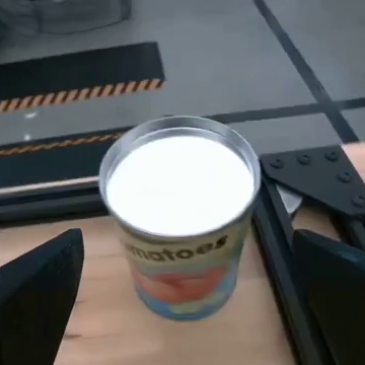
Looking through the camera, the tomato can @ [181, 228] is about 12.4 cm away.
Measured left/right from the fingertips, the tomato can @ [181, 228] sits 0.4 cm to the left.
